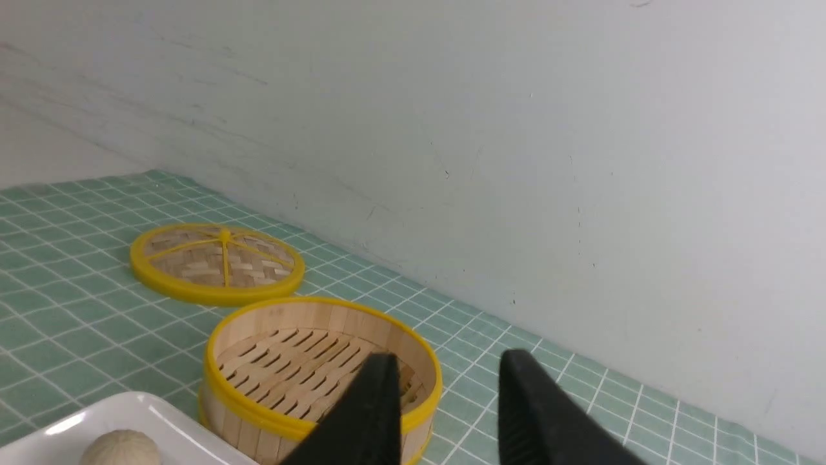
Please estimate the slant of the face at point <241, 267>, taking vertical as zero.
About 79°.
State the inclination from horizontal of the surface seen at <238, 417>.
About 89°.
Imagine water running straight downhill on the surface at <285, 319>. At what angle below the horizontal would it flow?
About 72°.
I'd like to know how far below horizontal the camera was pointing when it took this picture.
About 19°.
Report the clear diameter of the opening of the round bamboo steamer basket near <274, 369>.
About 21.7 cm.
